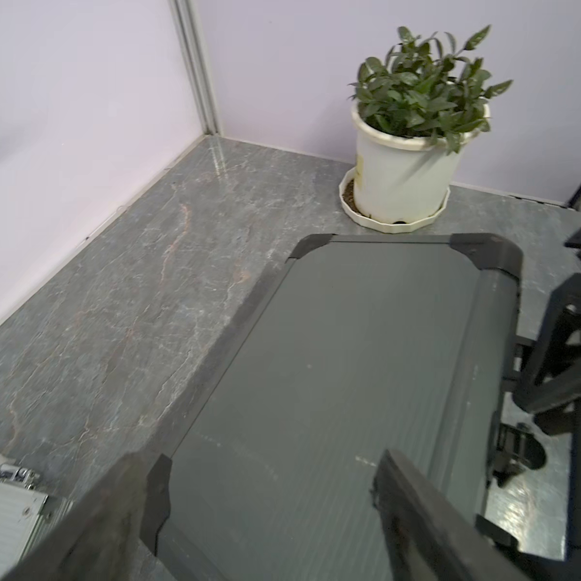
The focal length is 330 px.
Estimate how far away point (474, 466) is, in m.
0.179
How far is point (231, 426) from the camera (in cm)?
25.8
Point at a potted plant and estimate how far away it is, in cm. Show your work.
Position in the image: (420, 110)
Opposite edges: (354, 91), (465, 144)
Size in the image = sqrt((465 - 354)^2 + (144 - 91)^2) = 123 px
Physical size ≈ 13.7 cm
Depth = focal length * physical size / size in the image = 330 * 13.7 / 123 = 36.8 cm
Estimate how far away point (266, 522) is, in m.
0.213
